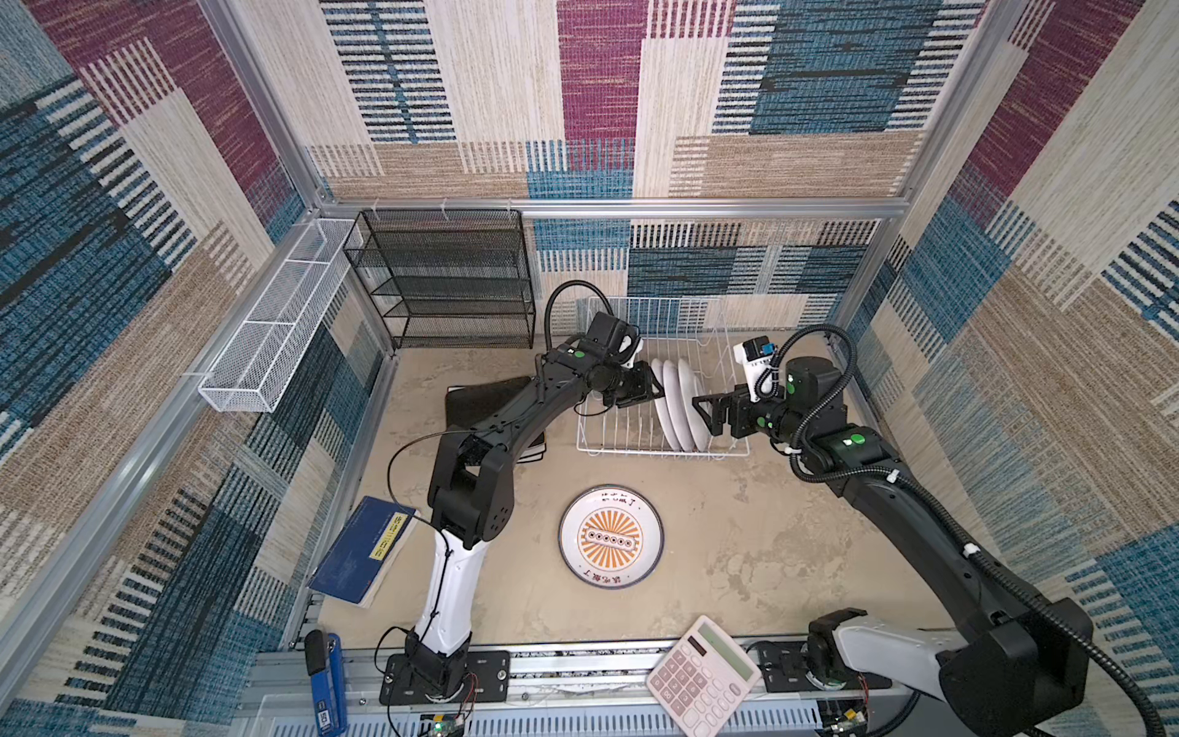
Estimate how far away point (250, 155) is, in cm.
78.1
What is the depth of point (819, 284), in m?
1.152
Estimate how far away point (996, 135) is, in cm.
75.4
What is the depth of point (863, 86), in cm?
80.9
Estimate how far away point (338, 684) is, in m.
0.742
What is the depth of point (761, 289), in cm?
117.2
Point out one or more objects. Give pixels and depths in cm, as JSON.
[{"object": "blue utility tool", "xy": [328, 687], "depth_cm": 71.3}, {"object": "pink calculator", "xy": [708, 685], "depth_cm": 72.1}, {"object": "black mesh shelf rack", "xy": [436, 277], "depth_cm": 111.2}]
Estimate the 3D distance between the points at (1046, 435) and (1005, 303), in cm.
21.3
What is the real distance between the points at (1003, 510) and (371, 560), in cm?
109.3
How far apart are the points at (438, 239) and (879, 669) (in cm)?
108.2
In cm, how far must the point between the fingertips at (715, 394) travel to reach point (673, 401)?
11.6
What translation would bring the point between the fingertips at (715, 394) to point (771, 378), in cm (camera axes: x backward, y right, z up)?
11.3, 5.3, 2.6
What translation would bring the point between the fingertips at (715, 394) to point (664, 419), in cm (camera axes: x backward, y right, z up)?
-9.4, -7.3, -5.0
